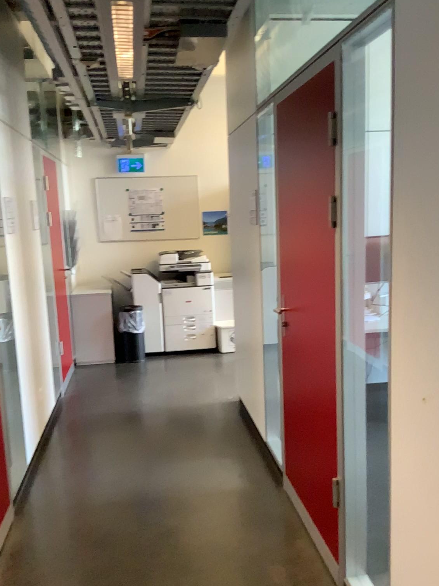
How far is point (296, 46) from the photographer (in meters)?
3.52

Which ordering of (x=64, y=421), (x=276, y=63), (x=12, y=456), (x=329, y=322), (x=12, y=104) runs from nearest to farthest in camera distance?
(x=329, y=322) → (x=12, y=456) → (x=276, y=63) → (x=12, y=104) → (x=64, y=421)

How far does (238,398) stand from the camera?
492 centimetres

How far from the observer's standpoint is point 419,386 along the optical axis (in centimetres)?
169

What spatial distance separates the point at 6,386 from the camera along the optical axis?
11.0 feet

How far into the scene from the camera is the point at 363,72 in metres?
2.23

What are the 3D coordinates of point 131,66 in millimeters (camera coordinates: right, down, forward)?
(-368, -943, 2610)

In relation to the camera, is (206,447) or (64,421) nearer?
(206,447)

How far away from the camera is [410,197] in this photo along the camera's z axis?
5.54 ft

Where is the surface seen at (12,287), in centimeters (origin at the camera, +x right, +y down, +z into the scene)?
(-121, -3, 362)

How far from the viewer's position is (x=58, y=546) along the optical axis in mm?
2966

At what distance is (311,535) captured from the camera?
2860 millimetres

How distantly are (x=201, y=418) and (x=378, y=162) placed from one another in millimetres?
2932

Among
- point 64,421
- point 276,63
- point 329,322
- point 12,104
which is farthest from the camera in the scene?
point 64,421

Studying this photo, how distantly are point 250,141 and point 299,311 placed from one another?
1686mm

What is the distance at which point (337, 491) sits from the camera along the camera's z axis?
2.55m

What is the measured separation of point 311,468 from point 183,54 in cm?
194

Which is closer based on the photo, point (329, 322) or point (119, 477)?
point (329, 322)

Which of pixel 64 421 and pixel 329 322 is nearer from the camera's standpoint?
pixel 329 322

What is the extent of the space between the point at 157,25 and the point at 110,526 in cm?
236

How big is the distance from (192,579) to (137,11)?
229cm

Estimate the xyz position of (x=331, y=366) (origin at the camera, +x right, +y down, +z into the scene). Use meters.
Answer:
(0.46, 0.30, 2.49)

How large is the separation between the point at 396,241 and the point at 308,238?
88cm
